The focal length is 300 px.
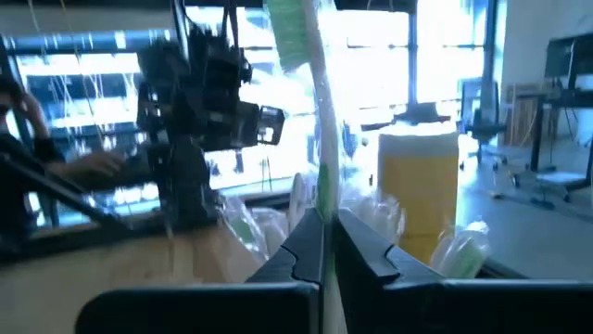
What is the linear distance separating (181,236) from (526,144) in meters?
3.788

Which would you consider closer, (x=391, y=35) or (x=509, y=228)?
(x=509, y=228)

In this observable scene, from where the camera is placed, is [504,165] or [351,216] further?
[504,165]

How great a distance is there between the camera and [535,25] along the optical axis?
3.904m

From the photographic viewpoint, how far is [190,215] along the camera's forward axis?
0.667 m

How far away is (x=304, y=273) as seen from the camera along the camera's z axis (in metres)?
0.061

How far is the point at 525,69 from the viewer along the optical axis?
3.997 m

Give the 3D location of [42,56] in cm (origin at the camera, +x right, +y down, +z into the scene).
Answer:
(-226.2, -95.3, 256.4)

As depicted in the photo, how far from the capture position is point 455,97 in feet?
13.661

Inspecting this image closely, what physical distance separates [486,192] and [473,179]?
0.437 metres

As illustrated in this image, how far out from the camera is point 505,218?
8.063 feet

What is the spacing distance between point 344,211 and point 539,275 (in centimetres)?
221.8

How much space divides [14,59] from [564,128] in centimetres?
514.4

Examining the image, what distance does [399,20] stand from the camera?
12.336 feet

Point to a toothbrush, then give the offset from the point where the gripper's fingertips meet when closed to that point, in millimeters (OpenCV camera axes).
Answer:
(326, 110), offset (-2, -38, -4)

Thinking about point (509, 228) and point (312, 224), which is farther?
point (509, 228)

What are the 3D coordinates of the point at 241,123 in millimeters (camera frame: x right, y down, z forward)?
(-79, -54, 383)

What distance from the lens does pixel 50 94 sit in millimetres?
2629
